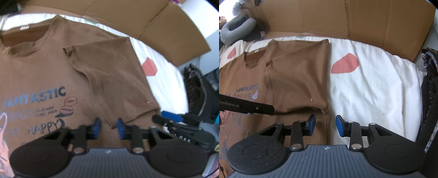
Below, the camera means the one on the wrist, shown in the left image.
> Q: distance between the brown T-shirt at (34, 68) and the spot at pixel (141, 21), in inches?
They're about 12.5 in apart.
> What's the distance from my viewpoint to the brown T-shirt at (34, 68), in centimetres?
Depth: 12.7 cm.
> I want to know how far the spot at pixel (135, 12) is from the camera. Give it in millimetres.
222 mm, roughly.
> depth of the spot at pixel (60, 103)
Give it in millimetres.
It's 129 mm away.
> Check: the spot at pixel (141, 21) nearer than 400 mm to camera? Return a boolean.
True
